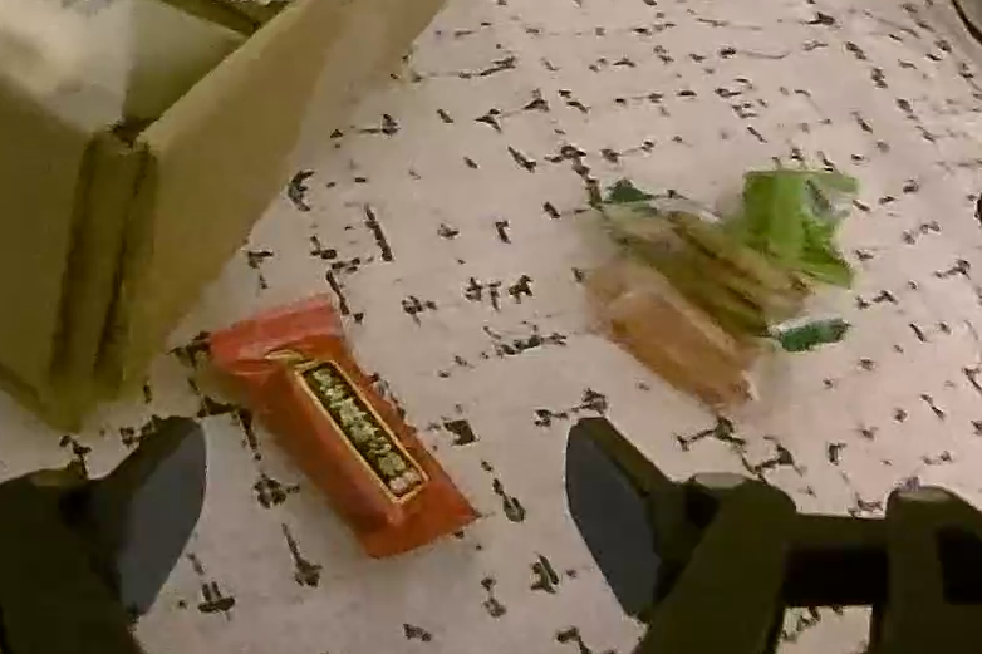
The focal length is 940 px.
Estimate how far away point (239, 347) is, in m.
0.206
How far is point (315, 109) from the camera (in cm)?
21.3
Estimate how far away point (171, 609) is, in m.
0.170
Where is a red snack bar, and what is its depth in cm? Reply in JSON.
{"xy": [299, 375], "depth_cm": 20.1}
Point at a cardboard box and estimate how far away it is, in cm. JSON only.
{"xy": [55, 245], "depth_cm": 13.8}
